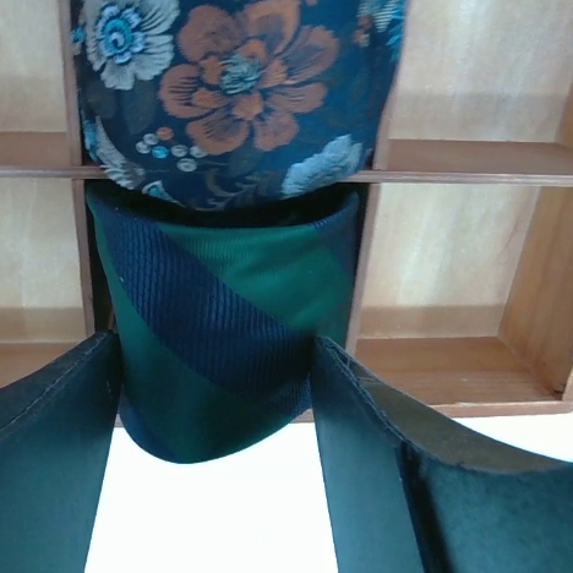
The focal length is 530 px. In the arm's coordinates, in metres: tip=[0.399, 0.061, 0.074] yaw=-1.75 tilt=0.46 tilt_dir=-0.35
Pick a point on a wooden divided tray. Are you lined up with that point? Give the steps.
Wooden divided tray: pixel (500, 164)
Where the gripper would land: (214, 346)
Error right in the picture: about 0.091 m
Error up in the picture: about 0.044 m
Picture right, in the arm's axes = (cos(yaw), sin(yaw)) = (cos(-1.75), sin(-1.75)) = (-0.178, -0.984)
Picture up, in the arm's axes = (-sin(yaw), cos(yaw)) = (0.984, -0.178)
Move = error right * picture right + error up * picture up = 0.091 * (-0.178, -0.984) + 0.044 * (0.984, -0.178) = (0.027, -0.097) m
New position = tip + move = (0.399, 0.061) + (0.027, -0.097) = (0.426, -0.036) m
Length of the move = sqrt(0.027^2 + (-0.097)^2) = 0.101 m
Lined up (within 0.02 m)? 0.101 >= 0.02, so no
